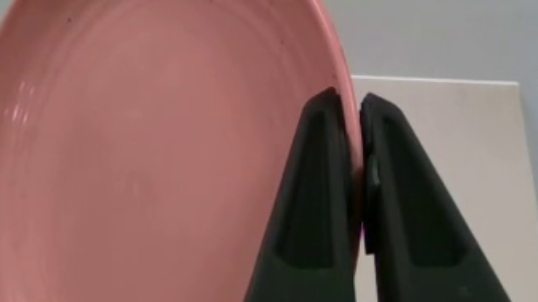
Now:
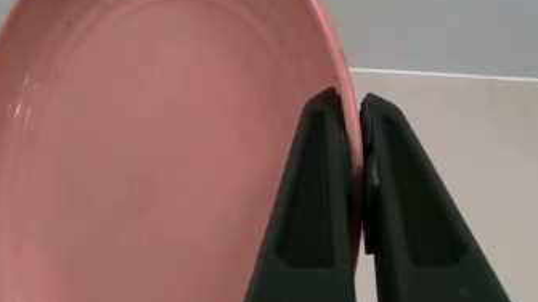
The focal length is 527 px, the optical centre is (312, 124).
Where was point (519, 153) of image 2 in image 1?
[490, 155]
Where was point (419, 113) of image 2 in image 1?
hidden
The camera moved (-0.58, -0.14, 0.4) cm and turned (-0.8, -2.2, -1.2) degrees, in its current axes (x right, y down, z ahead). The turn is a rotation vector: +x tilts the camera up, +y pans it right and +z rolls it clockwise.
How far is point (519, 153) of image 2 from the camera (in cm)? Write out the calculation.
In image 1: (490, 155)
Lens distortion: small
Corrected for the turn = (490, 155) rotated by (0.8, 2.2, 1.2) degrees = (512, 152)
Parallax in x = 512 - 519 = -7 px, too small to triangulate
Depth by eye ≈ 49.3 cm
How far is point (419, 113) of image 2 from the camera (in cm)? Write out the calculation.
In image 1: hidden, so can't triangulate
Depth by eye ≈ 56.5 cm
